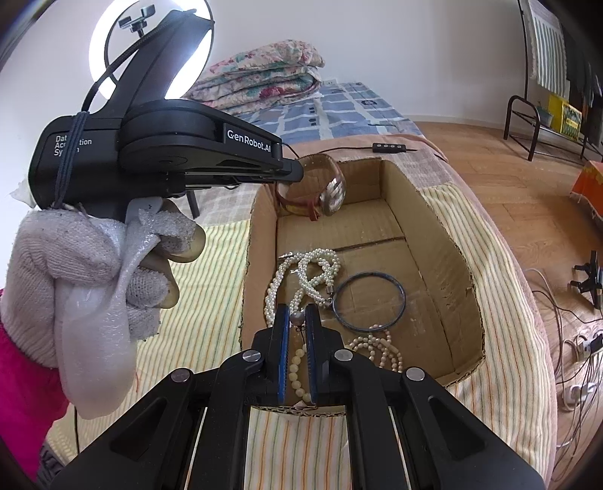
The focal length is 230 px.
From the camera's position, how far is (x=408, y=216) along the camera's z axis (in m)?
0.234

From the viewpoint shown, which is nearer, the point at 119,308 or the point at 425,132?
the point at 119,308

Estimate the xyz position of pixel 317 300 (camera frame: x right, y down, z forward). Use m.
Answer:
(0.019, 0.047, 0.216)

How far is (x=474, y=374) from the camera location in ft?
0.455

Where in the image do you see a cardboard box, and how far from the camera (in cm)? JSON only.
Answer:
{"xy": [445, 245], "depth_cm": 17.2}

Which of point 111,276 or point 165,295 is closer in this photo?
point 111,276

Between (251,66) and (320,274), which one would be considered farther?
(251,66)

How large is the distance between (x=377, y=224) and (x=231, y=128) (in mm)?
228

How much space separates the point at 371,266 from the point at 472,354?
0.459ft

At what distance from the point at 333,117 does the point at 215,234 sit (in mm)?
570

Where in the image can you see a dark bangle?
(371, 302)

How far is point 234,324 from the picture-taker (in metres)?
0.230

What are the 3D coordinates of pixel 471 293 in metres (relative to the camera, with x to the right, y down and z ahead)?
(0.129, 0.031, 0.134)

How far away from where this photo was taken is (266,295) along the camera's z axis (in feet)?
0.696

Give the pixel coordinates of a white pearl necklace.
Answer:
(313, 271)

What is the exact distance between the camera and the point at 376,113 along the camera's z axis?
64.8 centimetres

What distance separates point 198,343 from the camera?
0.221 metres

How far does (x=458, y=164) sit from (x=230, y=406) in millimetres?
1256

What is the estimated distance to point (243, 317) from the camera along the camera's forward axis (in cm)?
16.3

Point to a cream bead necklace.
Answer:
[298,362]

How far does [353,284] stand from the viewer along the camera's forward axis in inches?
8.93
